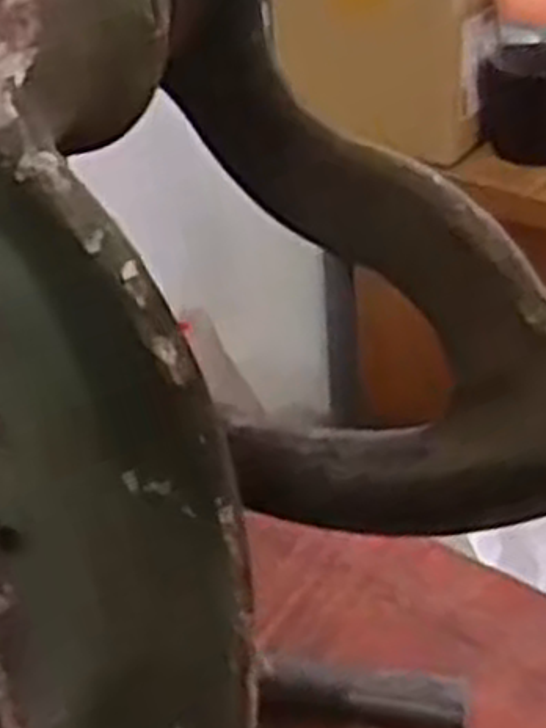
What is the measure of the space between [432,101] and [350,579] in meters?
0.416

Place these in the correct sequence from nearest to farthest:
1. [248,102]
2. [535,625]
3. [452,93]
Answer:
1. [248,102]
2. [535,625]
3. [452,93]

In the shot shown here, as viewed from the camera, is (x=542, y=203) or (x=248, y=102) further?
(x=542, y=203)

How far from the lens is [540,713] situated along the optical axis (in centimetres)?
50.0

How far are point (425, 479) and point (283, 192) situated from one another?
101 millimetres

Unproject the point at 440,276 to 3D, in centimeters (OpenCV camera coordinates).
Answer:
(4.8, -2.5, 34.1)

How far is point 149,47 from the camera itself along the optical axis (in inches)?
11.68

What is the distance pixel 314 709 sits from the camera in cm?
50.0

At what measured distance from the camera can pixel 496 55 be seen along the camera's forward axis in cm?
85.8

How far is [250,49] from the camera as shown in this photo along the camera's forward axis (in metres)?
0.338

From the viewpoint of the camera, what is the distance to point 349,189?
34.5 cm

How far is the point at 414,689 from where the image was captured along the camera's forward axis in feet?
1.625

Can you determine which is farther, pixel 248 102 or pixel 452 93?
pixel 452 93

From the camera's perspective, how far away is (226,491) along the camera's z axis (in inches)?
15.17

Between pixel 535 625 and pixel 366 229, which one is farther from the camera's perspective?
pixel 535 625

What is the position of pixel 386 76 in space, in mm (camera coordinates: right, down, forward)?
(85, -214, 871)

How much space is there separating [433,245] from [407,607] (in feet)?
0.844

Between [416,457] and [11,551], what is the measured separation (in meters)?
0.131

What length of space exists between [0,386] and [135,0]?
0.410ft

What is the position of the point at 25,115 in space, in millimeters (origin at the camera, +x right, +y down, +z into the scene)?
(-58, -59, 276)

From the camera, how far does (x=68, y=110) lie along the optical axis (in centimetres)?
29.3

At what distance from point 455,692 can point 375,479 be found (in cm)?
14.1

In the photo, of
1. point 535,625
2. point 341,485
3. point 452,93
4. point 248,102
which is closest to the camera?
point 248,102
